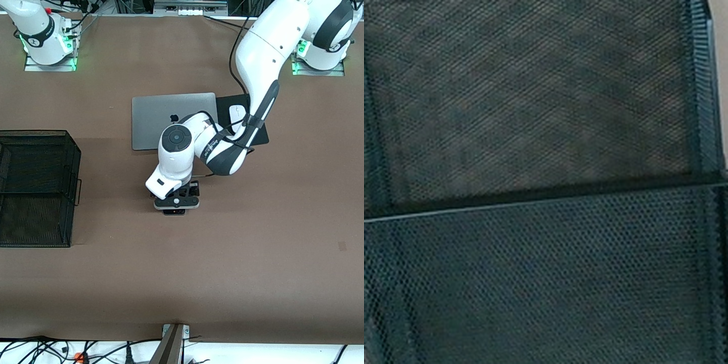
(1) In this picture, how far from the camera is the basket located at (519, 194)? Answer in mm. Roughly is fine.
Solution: Around 368 mm
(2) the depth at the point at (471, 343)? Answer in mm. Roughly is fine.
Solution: Around 523 mm
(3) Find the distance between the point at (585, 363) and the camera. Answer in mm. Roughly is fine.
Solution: Around 518 mm
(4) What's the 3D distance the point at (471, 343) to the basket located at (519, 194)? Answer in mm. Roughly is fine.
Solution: Around 205 mm
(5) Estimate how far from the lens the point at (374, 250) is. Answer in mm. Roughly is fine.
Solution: Around 467 mm
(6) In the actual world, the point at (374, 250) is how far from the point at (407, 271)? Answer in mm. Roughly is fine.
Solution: Around 52 mm
